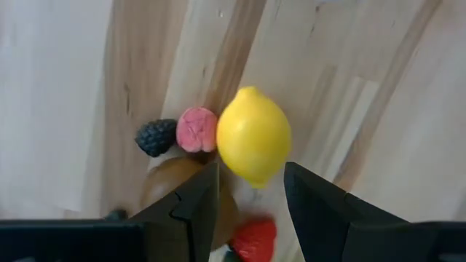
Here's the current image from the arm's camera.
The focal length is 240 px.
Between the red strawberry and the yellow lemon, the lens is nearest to the yellow lemon.
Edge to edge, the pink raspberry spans 2.5 centimeters.
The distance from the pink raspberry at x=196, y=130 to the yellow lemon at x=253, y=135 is 3.9 centimeters.
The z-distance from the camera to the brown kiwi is 14.0 centimeters.
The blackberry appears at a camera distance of 15.1 centimeters.
